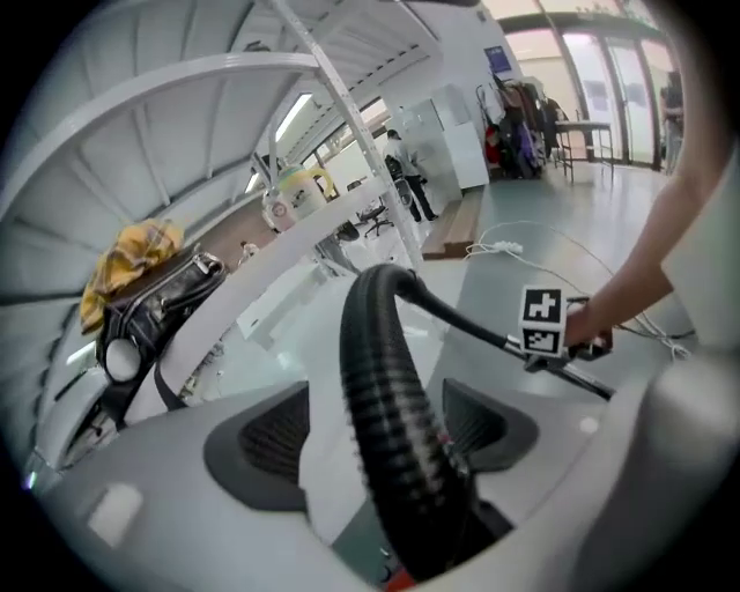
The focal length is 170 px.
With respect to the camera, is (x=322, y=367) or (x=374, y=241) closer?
(x=322, y=367)

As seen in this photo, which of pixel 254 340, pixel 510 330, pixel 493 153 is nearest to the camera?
pixel 510 330

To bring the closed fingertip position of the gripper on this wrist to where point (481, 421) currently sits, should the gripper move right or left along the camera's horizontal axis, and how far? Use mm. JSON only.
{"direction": "right", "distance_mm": 33}

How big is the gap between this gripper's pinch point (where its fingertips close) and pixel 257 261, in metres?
0.255

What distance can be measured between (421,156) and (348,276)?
3.152m

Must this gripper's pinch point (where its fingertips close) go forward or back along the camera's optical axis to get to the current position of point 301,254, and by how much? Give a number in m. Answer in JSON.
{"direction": "forward", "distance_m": 0.188}

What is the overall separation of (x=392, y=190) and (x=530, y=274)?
920 mm

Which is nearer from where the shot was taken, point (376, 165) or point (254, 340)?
point (376, 165)

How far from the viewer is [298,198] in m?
0.487

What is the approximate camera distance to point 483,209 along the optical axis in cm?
173.6

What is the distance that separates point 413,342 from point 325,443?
77.7 centimetres

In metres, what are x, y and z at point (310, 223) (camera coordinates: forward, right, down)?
(0.308, -0.122, -0.137)

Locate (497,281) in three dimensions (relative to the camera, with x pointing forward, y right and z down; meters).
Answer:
(0.894, 0.724, -0.081)

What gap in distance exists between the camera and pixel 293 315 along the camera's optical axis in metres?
0.921

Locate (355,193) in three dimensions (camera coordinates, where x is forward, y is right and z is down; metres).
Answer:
(0.388, -0.046, -0.249)

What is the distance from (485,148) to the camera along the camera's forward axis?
209.1 centimetres

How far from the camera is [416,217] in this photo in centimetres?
308.8

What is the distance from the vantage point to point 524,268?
0.850 m

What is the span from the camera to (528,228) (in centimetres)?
109.1

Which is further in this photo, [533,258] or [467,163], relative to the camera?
[467,163]

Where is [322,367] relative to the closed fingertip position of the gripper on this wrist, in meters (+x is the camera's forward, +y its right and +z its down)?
(0.430, -0.181, 0.185)

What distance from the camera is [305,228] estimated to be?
0.302 meters

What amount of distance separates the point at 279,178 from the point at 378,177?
321 millimetres

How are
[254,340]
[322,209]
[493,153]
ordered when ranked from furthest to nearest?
1. [493,153]
2. [254,340]
3. [322,209]

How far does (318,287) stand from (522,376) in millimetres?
1101

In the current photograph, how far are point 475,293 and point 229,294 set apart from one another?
1068mm

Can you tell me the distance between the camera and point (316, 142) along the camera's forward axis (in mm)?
3667
